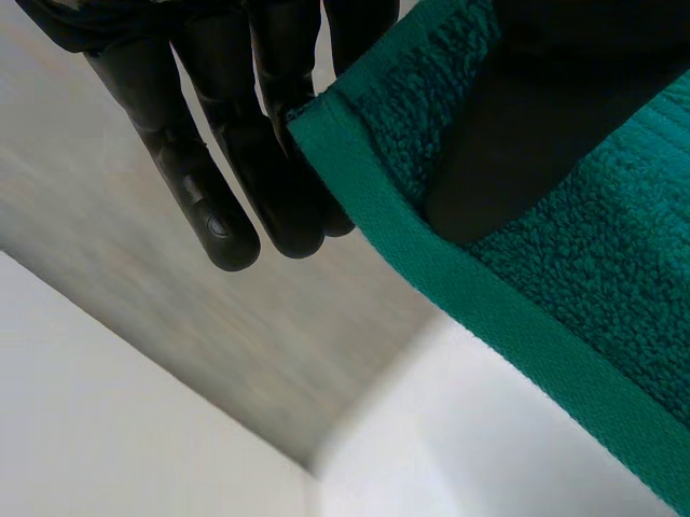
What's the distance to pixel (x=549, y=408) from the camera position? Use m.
About 0.350 m.
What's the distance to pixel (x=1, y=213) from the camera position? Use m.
About 0.524 m.
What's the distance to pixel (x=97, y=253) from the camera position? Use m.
About 0.546 m.
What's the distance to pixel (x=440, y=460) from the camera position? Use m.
About 0.411 m.
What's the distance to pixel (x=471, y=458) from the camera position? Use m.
About 0.381 m.
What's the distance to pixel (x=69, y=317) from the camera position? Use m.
About 0.517 m.
